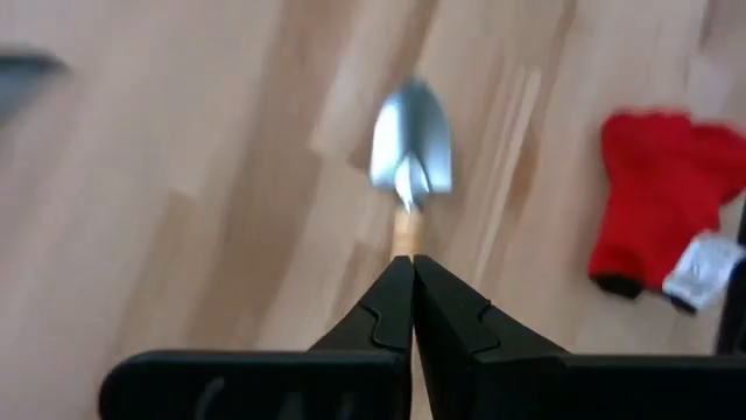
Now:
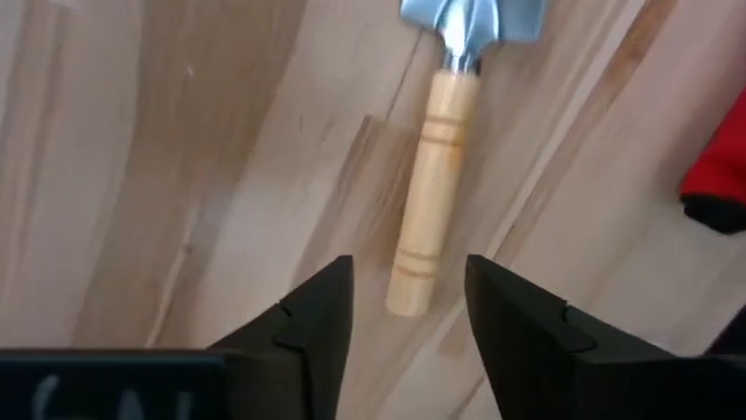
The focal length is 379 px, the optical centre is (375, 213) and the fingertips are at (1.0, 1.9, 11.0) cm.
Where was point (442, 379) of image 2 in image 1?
out of view
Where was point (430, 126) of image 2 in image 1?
[397, 243]
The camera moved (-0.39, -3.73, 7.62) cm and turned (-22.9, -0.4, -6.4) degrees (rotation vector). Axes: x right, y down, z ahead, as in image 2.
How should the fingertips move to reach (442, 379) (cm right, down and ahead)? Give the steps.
In image 1: out of view, so can't triangulate
Depth ≈ 21.6 cm
Right of the camera = (x − centre x) × depth ÷ focal length = (442 − 375) × 21.6 ÷ 379 = 3.8 cm
Down from the camera = (y − centre y) × depth ÷ focal length = (379 − 213) × 21.6 ÷ 379 = 9.5 cm
Offset = (right, down, depth) − fingertips = (3.8, 9.5, 21.6) − (1.0, 1.9, 11.0) = (2.8, 7.6, 10.6) cm
If I closed now, would that point be between the fingertips? no
